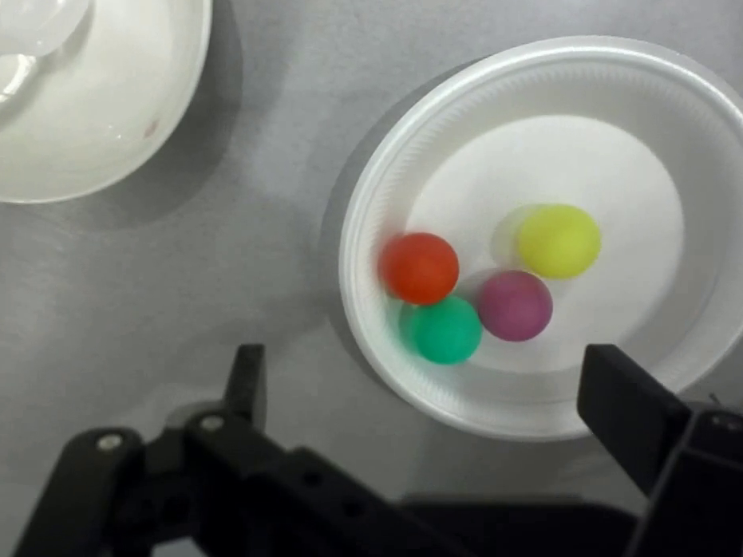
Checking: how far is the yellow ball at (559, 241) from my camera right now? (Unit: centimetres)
roughly 30.0 centimetres
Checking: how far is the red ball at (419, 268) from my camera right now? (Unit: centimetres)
roughly 29.8 centimetres
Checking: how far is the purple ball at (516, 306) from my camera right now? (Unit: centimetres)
roughly 30.8 centimetres
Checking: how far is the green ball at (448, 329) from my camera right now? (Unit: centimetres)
roughly 31.6 centimetres
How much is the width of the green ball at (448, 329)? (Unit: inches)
roughly 1.8 inches
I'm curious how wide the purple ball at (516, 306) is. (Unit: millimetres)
roughly 38 millimetres
